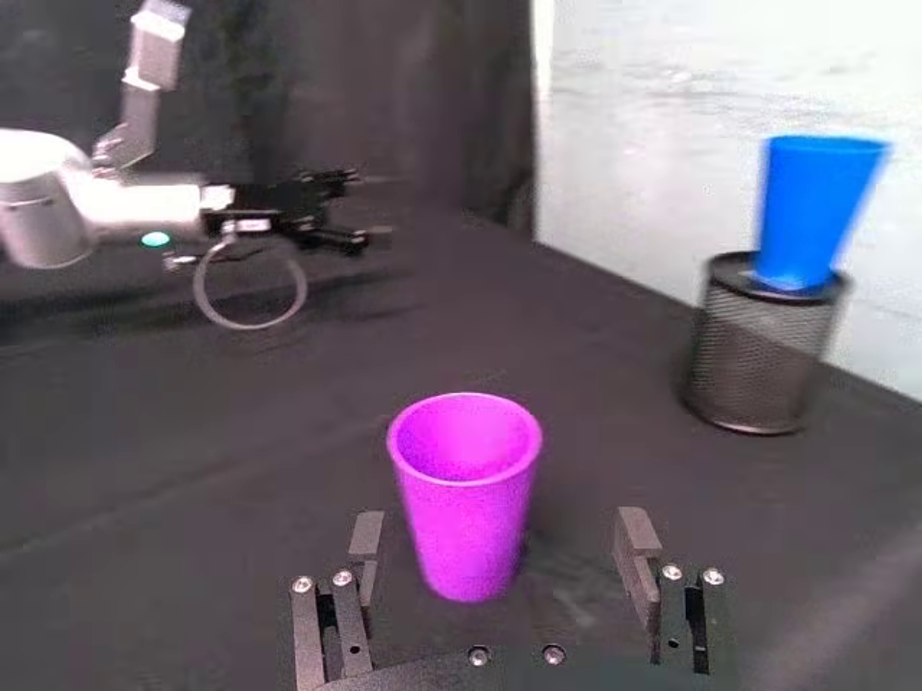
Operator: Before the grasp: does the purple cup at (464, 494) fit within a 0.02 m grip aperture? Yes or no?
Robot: no
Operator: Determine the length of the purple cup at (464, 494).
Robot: approximately 3.7 in
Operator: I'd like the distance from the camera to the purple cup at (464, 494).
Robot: approximately 8.3 in
